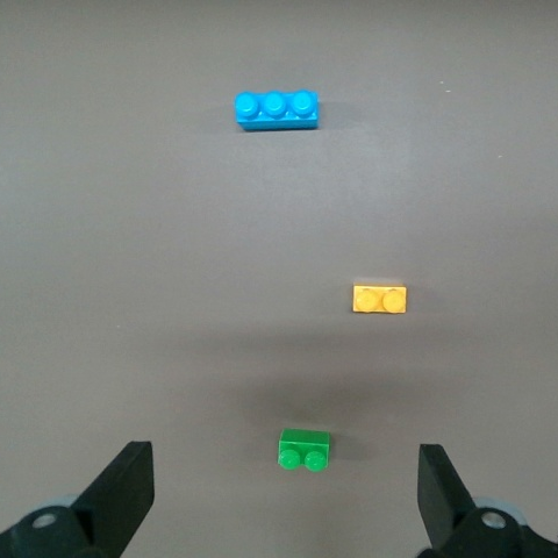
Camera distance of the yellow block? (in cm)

Its depth is about 53.0 cm.

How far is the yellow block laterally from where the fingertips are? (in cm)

That's 9.2 cm right.

